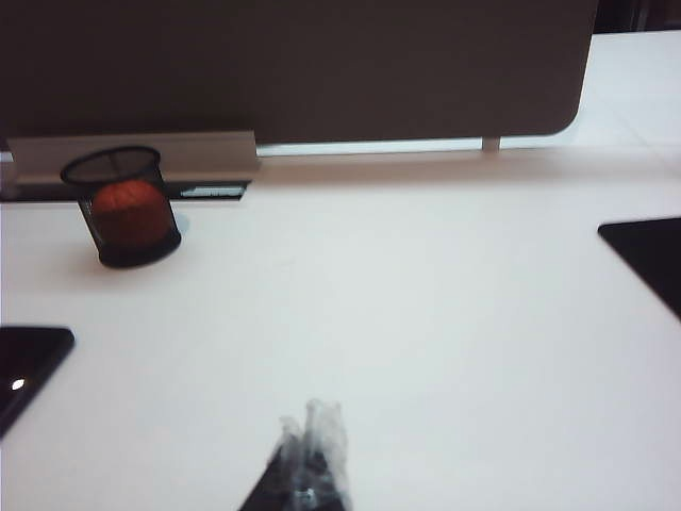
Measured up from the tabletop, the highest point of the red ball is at 8.2 cm.
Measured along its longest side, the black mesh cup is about 12.5 cm.
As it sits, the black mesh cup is 9.6 cm tall.
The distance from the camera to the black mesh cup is 46.6 cm.
